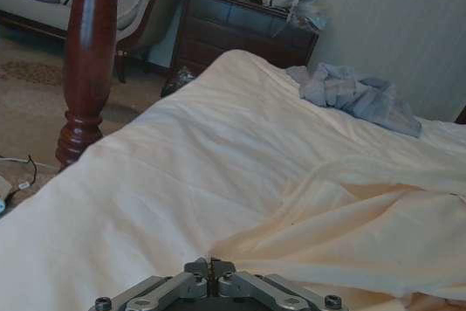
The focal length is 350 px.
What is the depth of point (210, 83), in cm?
89.3
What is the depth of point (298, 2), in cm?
266.9
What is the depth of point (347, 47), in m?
3.18
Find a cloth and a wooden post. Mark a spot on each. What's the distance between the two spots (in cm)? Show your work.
Cloth: at (366, 97), depth ≈ 104.9 cm
Wooden post: at (92, 24), depth ≈ 62.2 cm
Difference across the image ≈ 71.8 cm
Depth difference = 104.9 - 62.2 = 42.7 cm
Distance = √(difference across the image² + depth difference²) = √(71.8² + 42.7²) = 83.5 cm
